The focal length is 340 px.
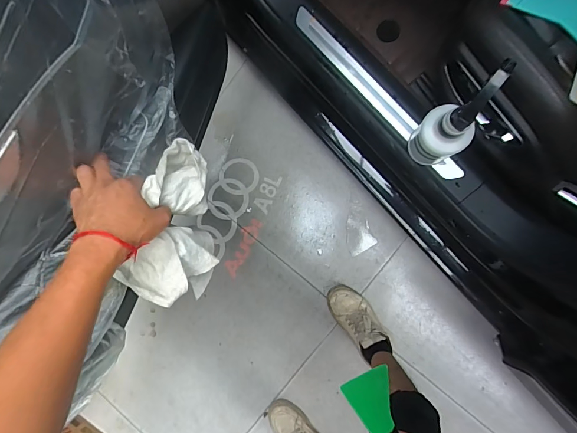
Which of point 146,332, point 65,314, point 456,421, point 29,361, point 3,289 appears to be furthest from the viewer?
point 146,332

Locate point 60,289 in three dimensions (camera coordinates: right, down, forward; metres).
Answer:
(-0.219, 0.071, 0.329)

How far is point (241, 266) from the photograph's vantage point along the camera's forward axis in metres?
1.148

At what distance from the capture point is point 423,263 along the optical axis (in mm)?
1036

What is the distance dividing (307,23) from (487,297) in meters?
0.761

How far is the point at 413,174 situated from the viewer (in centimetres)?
74.1

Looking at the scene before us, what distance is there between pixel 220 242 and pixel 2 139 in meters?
0.830

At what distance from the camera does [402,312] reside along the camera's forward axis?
106.9cm

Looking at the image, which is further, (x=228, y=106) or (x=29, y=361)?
(x=228, y=106)

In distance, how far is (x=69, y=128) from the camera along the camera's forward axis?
40.1 centimetres

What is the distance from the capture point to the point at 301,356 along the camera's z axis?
112.2 cm

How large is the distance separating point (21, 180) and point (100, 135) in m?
0.130

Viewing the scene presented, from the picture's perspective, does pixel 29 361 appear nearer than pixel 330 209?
Yes

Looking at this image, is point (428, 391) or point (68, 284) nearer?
point (68, 284)

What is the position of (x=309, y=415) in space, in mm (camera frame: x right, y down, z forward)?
(68, 643, 1109)

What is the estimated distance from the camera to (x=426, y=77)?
2.568ft

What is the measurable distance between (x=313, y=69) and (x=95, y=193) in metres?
0.567

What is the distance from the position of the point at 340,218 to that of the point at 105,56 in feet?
2.708

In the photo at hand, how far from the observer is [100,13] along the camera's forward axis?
0.363 metres

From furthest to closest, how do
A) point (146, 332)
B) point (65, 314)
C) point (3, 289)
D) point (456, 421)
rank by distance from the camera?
point (146, 332)
point (456, 421)
point (3, 289)
point (65, 314)

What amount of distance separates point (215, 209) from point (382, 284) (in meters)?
0.597

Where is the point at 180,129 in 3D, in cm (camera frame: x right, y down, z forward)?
(-17.2, -13.9, 54.6)

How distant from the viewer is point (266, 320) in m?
1.147
